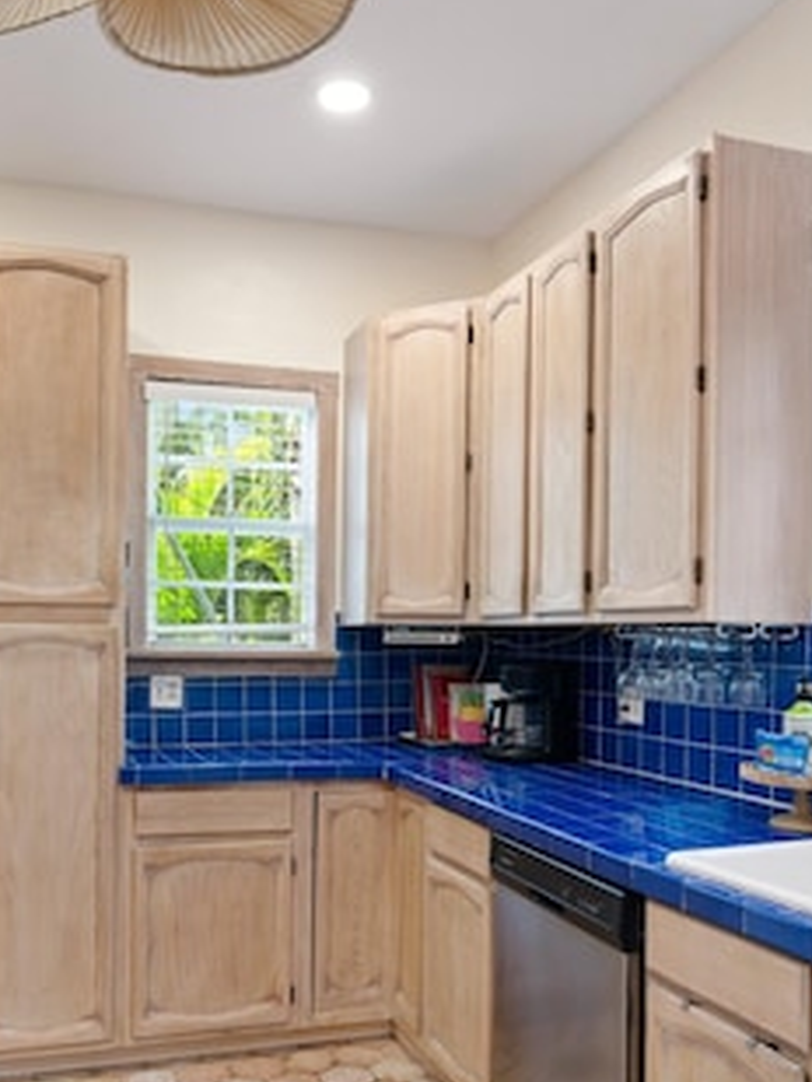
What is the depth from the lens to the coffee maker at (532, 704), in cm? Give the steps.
Edge pixels: (532, 660), (532, 760)
Actual size parallel to the image plane: about 31.1 cm
Size in the image = 760 - 660 = 100 px
Focal length: about 1050 px
Depth = focal length * actual size / size in the image = 1050 * 31.1 / 100 = 326.6 cm
